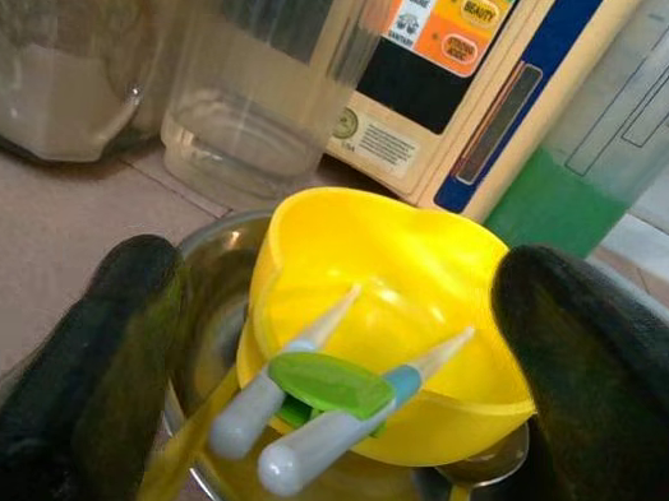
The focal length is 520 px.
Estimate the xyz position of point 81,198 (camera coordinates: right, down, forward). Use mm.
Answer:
(-116, -24, 229)

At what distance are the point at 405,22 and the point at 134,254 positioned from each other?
9.02 inches

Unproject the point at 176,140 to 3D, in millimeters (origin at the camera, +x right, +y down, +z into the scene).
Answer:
(-83, -57, 264)

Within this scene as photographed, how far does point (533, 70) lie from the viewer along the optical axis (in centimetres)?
26.0

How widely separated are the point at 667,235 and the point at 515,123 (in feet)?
0.874

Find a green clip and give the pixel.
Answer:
(310, 390)

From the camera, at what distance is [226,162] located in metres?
0.266

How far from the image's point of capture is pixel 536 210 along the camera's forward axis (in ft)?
0.946

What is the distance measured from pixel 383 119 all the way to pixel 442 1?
0.220 ft

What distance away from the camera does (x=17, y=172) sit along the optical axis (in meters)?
0.225

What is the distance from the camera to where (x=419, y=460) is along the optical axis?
0.154 meters

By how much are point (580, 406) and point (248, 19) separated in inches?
8.40

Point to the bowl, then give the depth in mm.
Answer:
[410,273], 229 mm

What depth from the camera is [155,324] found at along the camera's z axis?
0.262 feet

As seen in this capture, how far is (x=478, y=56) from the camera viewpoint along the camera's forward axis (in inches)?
10.40

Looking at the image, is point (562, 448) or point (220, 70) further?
point (220, 70)

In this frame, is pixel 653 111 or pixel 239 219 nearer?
pixel 239 219

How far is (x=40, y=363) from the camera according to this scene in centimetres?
6.1

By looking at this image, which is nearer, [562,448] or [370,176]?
[562,448]
